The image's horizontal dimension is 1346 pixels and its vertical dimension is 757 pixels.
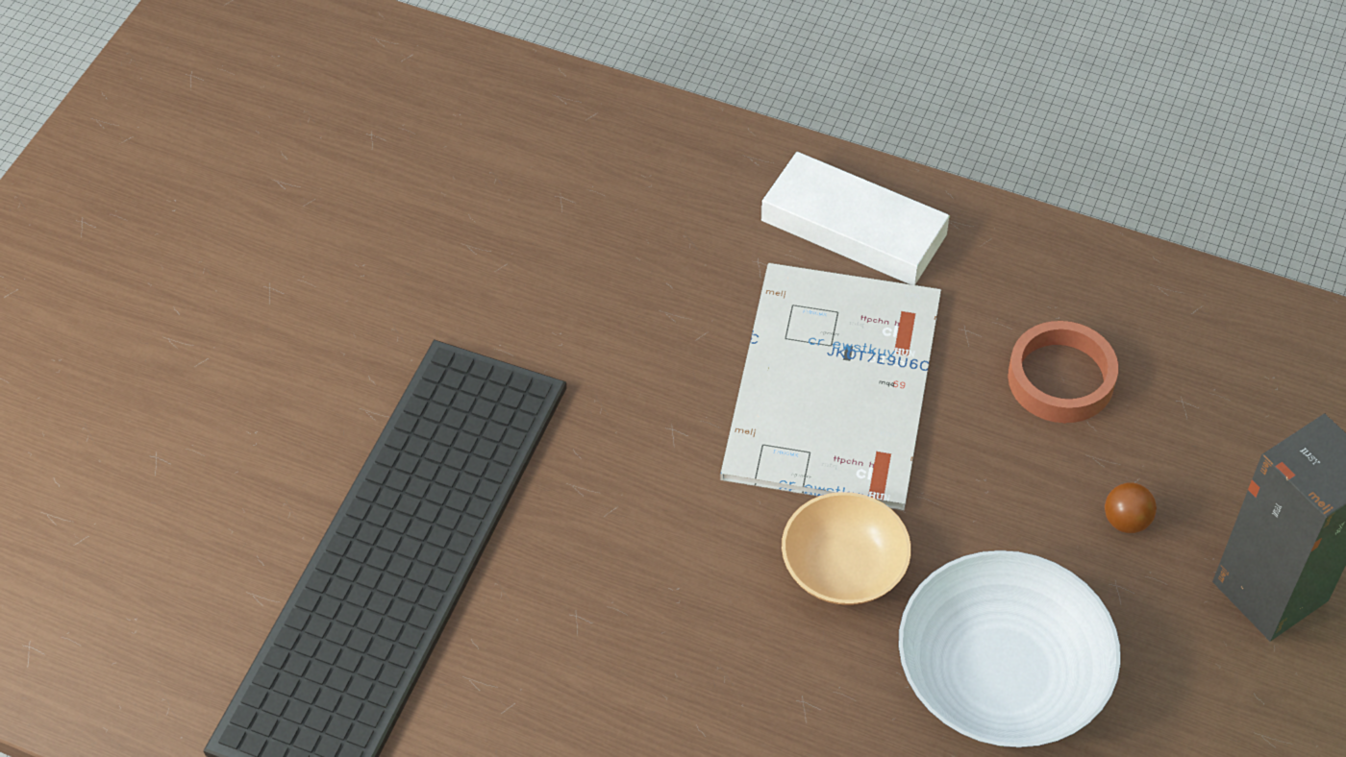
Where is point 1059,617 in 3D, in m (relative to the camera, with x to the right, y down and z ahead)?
(0.318, 0.197, 1.799)

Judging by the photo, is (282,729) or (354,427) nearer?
(282,729)

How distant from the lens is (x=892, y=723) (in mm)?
1762

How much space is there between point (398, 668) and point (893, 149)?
5.001ft

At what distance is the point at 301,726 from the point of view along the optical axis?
5.744 feet

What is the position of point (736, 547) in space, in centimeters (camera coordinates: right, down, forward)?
(5.4, 14.3, 185.8)

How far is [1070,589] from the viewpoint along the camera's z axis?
179.3cm

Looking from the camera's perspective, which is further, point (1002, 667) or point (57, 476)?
point (57, 476)

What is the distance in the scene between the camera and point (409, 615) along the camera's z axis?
1.807m

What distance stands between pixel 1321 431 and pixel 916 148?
4.810ft

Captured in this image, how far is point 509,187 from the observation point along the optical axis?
208.8 centimetres

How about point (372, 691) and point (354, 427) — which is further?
point (354, 427)

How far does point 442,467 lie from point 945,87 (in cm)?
148.8

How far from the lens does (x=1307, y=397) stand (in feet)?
6.364

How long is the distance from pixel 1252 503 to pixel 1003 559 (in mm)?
208

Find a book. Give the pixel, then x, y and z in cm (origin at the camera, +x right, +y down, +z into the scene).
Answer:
(833, 385), at (14.2, 0.6, 193.9)

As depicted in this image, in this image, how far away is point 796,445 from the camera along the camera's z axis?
1903 mm

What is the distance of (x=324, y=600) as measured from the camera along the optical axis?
181.3cm
